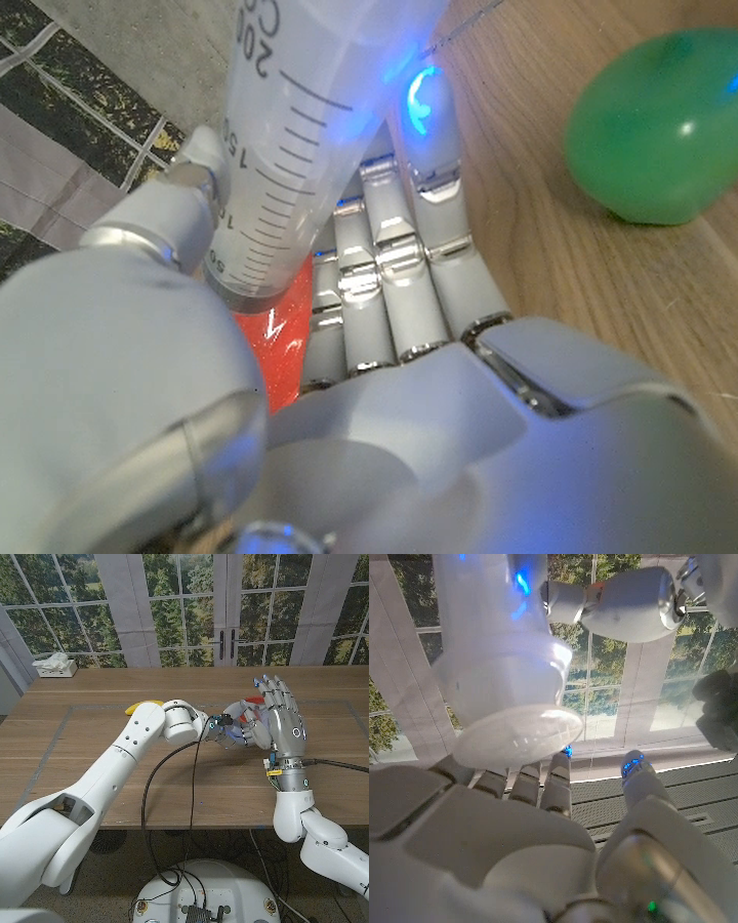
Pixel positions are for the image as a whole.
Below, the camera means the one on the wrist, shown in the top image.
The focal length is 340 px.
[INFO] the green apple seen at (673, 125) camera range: 14 centimeters
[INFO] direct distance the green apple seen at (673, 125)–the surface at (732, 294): 7 centimeters
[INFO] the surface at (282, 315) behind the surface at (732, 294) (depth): 16 centimeters
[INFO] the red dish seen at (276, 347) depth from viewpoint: 30 centimeters
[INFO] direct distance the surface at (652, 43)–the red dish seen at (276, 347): 29 centimeters
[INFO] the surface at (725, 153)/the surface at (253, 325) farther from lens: The surface at (253, 325)
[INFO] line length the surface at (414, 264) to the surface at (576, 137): 12 centimeters
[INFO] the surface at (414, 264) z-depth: 10 centimeters
